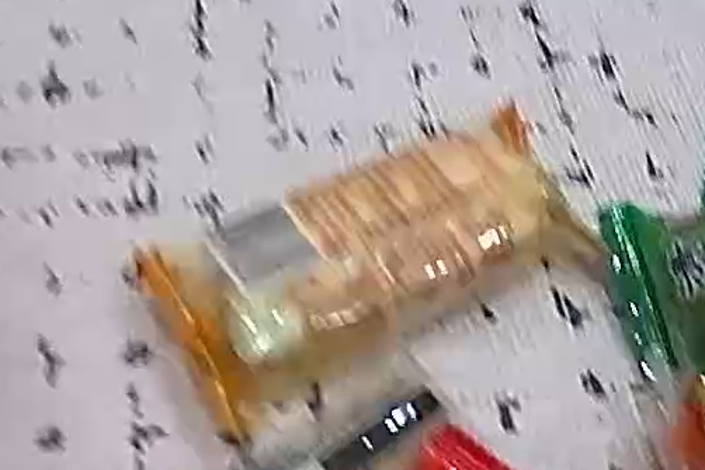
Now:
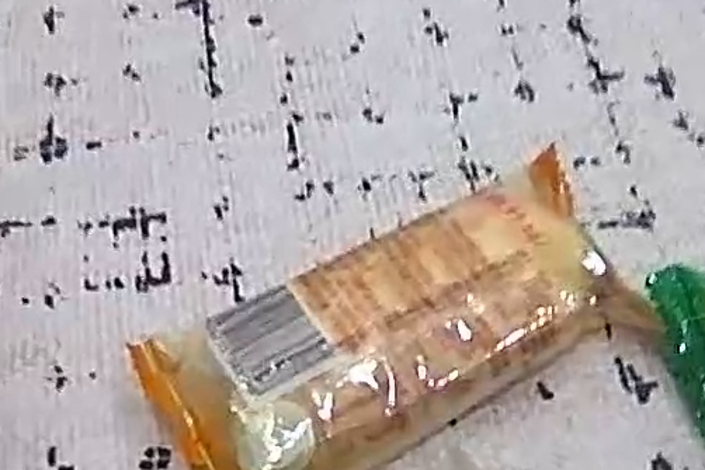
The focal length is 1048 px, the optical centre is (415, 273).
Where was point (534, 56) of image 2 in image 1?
[489, 36]
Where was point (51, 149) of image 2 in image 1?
[52, 91]
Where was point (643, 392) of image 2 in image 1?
[576, 319]
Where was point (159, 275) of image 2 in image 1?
[145, 201]
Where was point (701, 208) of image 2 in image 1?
[635, 171]
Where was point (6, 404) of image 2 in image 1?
[3, 304]
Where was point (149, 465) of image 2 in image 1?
[131, 358]
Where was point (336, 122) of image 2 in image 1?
[310, 82]
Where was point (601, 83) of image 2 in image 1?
[549, 62]
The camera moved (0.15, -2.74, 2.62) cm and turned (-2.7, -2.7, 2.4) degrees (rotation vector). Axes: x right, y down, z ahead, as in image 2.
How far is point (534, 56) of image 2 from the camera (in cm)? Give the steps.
Match in image 1: (489, 36)
Lens distortion: small
With the camera's turn undone = (489, 36) rotated by (2.7, 2.7, -2.4) degrees = (529, -22)
Parallax in y = -22 - 56 = -78 px
Pixels from centre = -22 - 273 = -295 px
Depth = (focal length * move down - pixels from centre * move ahead) / parallax = (1048 * (-2.74) - (-295) * 2.62) / (-78) = (-2871.52 - (-772.9)) / (-78) = -2098.62 / (-78) = 26.9 cm
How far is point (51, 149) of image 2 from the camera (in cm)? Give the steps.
Match in image 1: (52, 91)
Lens distortion: too large to triangulate
Estimated depth ~ 24.2 cm
